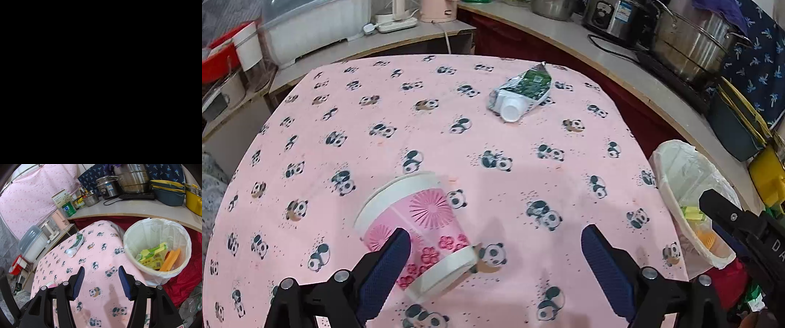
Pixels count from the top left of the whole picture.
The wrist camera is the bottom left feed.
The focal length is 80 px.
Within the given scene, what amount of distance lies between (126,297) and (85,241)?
312mm

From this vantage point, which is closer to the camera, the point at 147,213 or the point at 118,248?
the point at 118,248

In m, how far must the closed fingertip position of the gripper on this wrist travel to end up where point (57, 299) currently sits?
0.089

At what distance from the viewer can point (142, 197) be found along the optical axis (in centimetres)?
38.3

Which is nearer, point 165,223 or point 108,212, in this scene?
point 165,223

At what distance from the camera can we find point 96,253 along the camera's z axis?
29.8cm

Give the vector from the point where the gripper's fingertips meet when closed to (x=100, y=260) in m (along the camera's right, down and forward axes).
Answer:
(-0.005, 0.005, 0.137)

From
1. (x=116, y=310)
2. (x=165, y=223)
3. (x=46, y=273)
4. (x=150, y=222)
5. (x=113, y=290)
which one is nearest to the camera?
(x=116, y=310)

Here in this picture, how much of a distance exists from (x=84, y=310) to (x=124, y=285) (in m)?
0.172

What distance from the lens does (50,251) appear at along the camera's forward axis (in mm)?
553

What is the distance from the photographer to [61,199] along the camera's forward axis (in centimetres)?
73.1

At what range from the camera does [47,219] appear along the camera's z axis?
2.711 ft

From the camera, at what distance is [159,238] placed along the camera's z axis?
0.989 feet

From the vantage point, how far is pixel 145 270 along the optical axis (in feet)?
0.539

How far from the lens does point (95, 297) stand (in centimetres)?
18.5

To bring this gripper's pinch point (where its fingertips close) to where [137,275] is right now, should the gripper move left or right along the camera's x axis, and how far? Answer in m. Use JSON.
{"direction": "right", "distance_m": 0.091}

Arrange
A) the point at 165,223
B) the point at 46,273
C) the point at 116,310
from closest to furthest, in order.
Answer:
the point at 116,310 → the point at 165,223 → the point at 46,273

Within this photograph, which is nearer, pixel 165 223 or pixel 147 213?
pixel 165 223

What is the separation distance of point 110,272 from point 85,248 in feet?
0.600

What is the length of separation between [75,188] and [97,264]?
4.365 feet

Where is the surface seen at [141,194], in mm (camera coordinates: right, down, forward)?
(269, -359, 374)

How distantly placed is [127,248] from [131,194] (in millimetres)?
452

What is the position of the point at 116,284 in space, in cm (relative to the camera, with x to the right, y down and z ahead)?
(4.0, 9.2, 18.6)

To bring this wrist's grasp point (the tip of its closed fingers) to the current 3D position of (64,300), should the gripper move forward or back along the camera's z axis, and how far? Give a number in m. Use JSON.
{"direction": "back", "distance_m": 0.078}

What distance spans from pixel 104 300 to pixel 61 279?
0.693ft

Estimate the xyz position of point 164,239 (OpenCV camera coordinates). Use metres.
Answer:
(0.293, -0.044, 0.271)

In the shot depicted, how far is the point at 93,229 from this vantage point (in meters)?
0.422
